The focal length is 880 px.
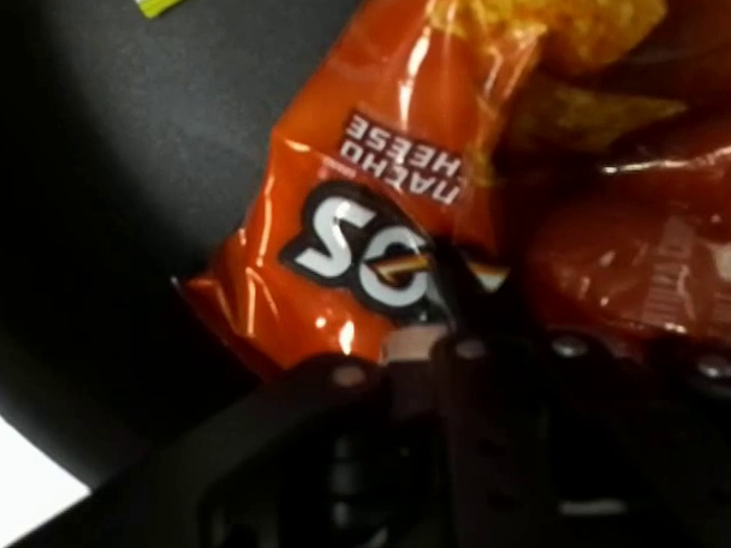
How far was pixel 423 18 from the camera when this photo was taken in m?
0.142

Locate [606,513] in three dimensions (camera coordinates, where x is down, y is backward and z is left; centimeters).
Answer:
(2.6, -9.8, -2.6)

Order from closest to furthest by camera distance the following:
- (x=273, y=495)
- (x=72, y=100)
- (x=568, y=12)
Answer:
1. (x=273, y=495)
2. (x=568, y=12)
3. (x=72, y=100)

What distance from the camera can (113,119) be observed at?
189 mm

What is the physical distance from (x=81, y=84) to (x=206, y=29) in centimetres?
3.0

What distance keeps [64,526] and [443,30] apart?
9.4cm

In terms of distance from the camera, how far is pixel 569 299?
0.154 m

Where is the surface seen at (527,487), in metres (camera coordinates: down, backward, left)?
(0.021, -0.091, -0.016)

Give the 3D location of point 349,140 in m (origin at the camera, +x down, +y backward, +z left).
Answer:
(-0.024, -0.153, 0.003)

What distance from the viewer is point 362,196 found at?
155mm

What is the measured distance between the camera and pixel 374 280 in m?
0.159

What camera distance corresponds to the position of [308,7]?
0.190 metres

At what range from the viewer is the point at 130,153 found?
19.2 cm

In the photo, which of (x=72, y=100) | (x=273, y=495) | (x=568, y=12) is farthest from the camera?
(x=72, y=100)

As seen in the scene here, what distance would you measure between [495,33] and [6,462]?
0.154m

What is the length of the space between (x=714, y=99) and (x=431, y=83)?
0.156 ft

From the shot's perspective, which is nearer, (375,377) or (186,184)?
(375,377)

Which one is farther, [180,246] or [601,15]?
[180,246]

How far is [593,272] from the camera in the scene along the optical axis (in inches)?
6.01

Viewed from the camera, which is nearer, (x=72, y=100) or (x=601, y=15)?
(x=601, y=15)

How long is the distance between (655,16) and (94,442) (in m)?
0.118

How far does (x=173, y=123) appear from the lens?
19.2cm

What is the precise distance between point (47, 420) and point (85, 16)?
87mm
